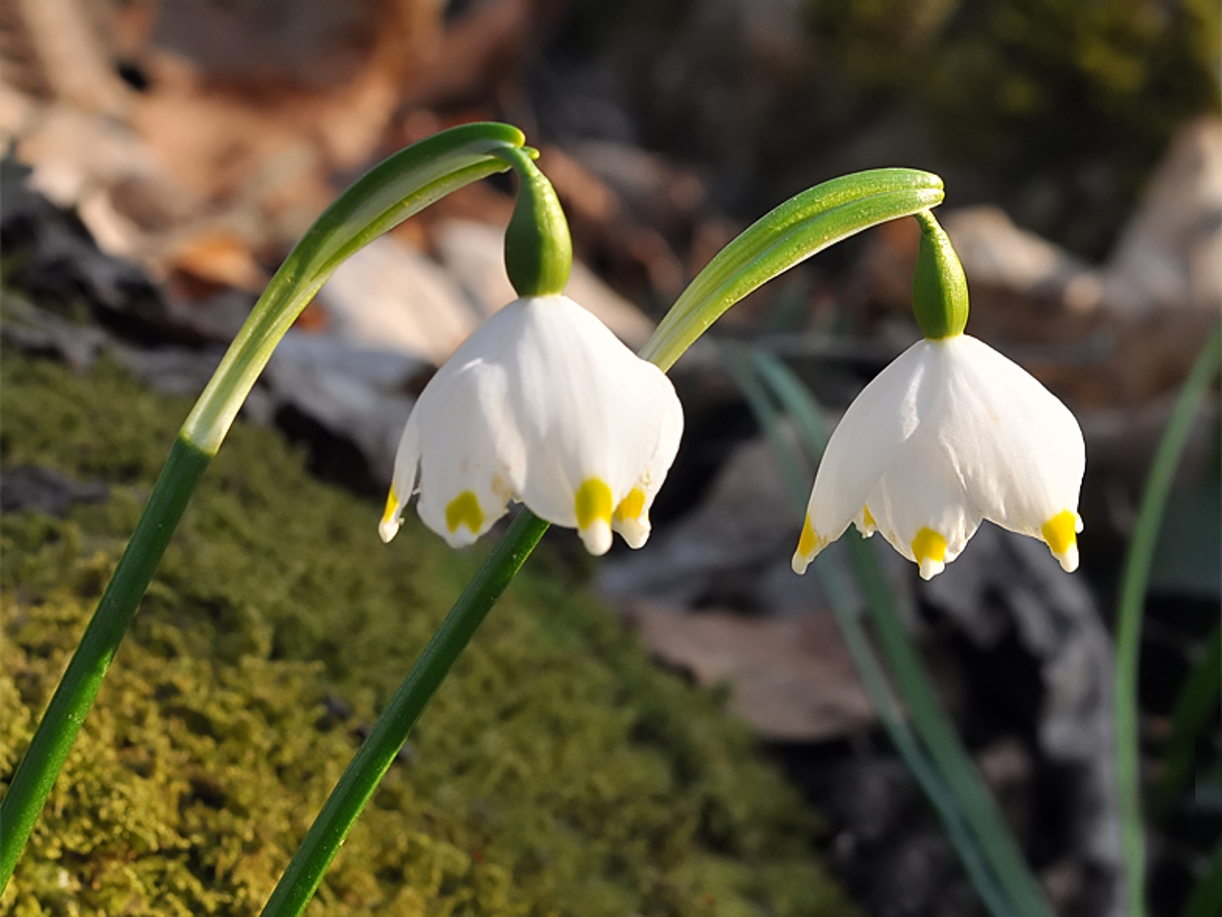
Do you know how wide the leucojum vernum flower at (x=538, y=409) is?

~2.2 cm

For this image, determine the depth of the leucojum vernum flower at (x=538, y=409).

~14.4 cm

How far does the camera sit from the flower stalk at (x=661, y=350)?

~15.8 cm

